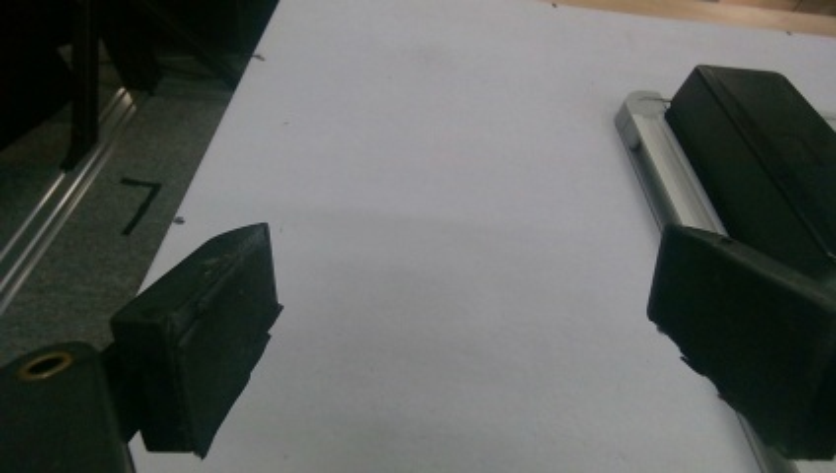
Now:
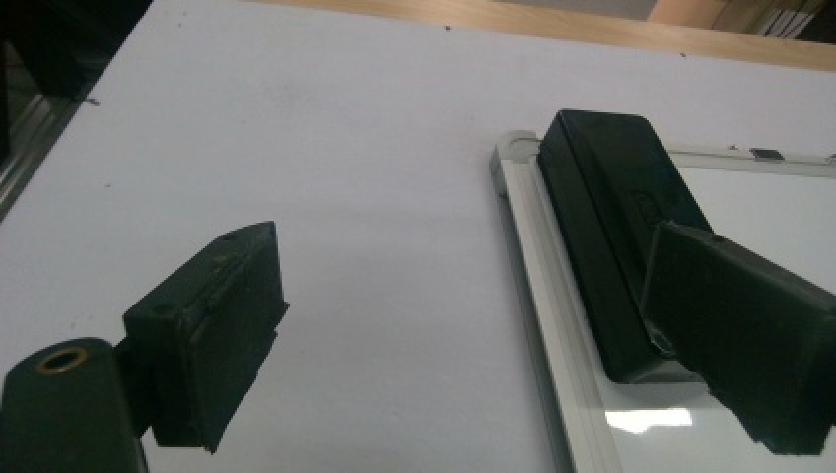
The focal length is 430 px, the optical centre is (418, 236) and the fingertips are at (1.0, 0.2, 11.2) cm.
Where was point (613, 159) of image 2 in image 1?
[758, 106]
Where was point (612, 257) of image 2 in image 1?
[772, 186]
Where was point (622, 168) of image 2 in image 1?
[767, 114]
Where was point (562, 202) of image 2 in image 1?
[704, 146]
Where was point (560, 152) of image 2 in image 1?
[701, 100]
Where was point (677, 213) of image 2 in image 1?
[829, 154]
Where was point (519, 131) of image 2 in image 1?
[644, 91]
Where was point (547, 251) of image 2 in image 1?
[688, 192]
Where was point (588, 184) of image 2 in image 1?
[737, 126]
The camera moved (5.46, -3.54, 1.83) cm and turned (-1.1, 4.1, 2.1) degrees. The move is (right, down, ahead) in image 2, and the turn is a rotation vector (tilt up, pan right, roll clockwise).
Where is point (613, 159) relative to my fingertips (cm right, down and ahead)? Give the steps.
Match in image 1: (758, 106)
Lens distortion: small
Corrected for the turn = (758, 106) rotated by (1.1, -4.1, -2.1) degrees = (708, 93)
Parallax in x = 708 − 613 = 95 px
Pixels from centre = 708 − 418 = 290 px
Depth = (focal length × move right − pixels from centre × move ahead) / parallax = (430 × 5.46 − 290 × 1.83) / 95 = (2347.8 − 530.7) / 95 = 1817.1 / 95 = 19.1 cm
Right of the camera = (x − centre x) × depth / focal length = (613 − 418) × 19.1 / 430 = 8.7 cm
Down from the camera = (y − centre y) × depth / focal length = (159 − 236) × 19.1 / 430 = -3.4 cm
From the fingertips = (right, down, depth) − fingertips = (8.7, -3.4, 19.1) − (1.0, 0.2, 11.2) = (7.7, -3.6, 7.9) cm
Between the fingers? no
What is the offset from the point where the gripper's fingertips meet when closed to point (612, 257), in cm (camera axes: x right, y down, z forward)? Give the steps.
Match in image 1: (772, 186)
Lens distortion: small
Corrected for the turn = (772, 186) rotated by (1.1, -4.1, -2.1) degrees = (722, 169)
Parallax in x = 722 − 612 = 110 px
Pixels from centre = 722 − 418 = 304 px
Depth = (focal length × move right − pixels from centre × move ahead) / parallax = (430 × 5.46 − 304 × 1.83) / 110 = (2347.8 − 556.32) / 110 = 1791.48 / 110 = 16.3 cm
Right of the camera = (x − centre x) × depth / focal length = (612 − 418) × 16.3 / 430 = 7.4 cm
Down from the camera = (y − centre y) × depth / focal length = (257 − 236) × 16.3 / 430 = 0.8 cm
From the fingertips = (right, down, depth) − fingertips = (7.4, 0.8, 16.3) − (1.0, 0.2, 11.2) = (6.4, 0.6, 5.1) cm
Between the fingers? no
